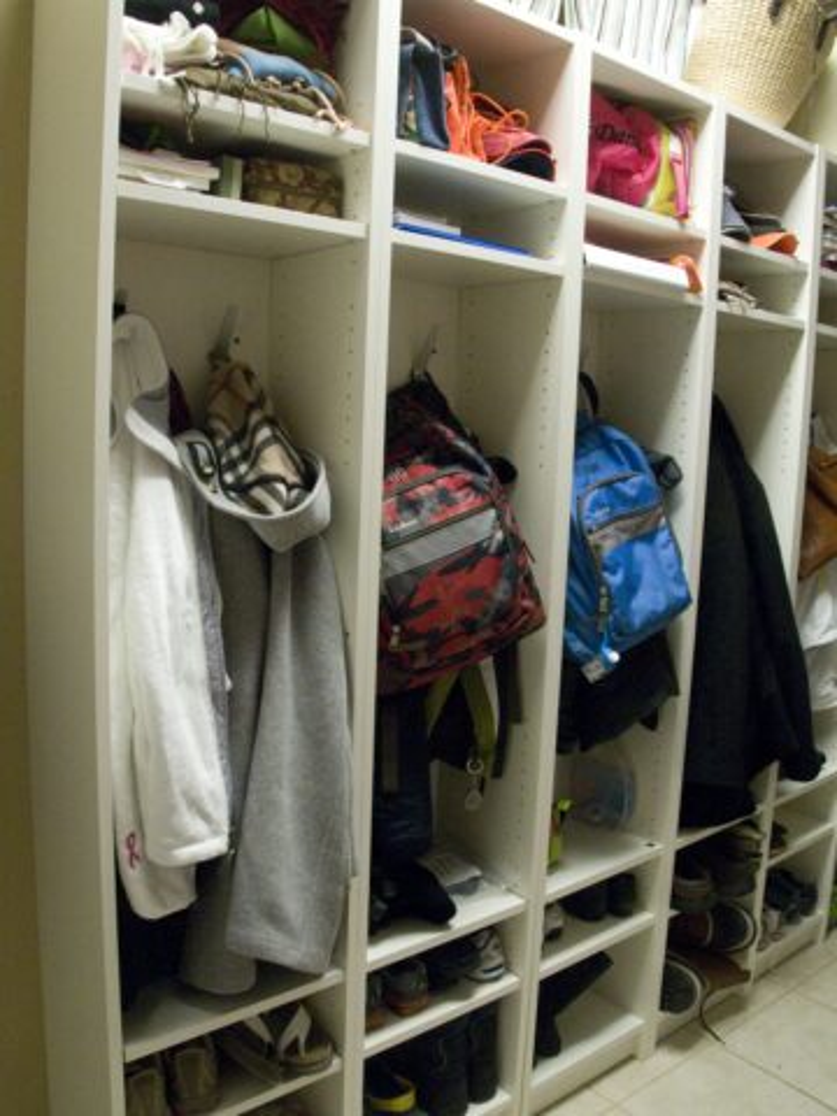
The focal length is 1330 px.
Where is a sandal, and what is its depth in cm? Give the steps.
Position in the image: (277, 1045)
Opposite edges: (217, 1040), (333, 1045)
Apparent size = √((333 - 217)² + (1045 - 1040)²) = 116 px
Actual size ≈ 17.5 cm
Depth = focal length · actual size / apparent size = 1330 · 17.5 / 116 = 200.6 cm
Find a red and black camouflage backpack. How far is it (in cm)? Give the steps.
Position in the image: (445, 547)
Opposite edges: (426, 373), (456, 668)
Apparent size = √((456 - 426)² + (668 - 373)²) = 297 px
Actual size ≈ 45.2 cm
Depth = focal length · actual size / apparent size = 1330 · 45.2 / 297 = 202.4 cm
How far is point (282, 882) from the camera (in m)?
1.852
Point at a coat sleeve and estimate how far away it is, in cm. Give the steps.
Position in the image: (168, 675)
Opposite edges: (145, 447), (187, 861)
Apparent size = √((187 - 145)² + (861 - 447)²) = 416 px
Actual size ≈ 54.5 cm
Depth = focal length · actual size / apparent size = 1330 · 54.5 / 416 = 174.2 cm
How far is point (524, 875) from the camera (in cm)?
226.9
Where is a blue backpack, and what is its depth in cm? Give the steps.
Position in the image: (617, 552)
Opposite edges: (589, 389), (617, 663)
Apparent size = √((617 - 589)² + (663 - 389)²) = 275 px
Actual size ≈ 47.0 cm
Depth = focal length · actual size / apparent size = 1330 · 47.0 / 275 = 227.3 cm
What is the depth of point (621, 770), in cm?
259.2
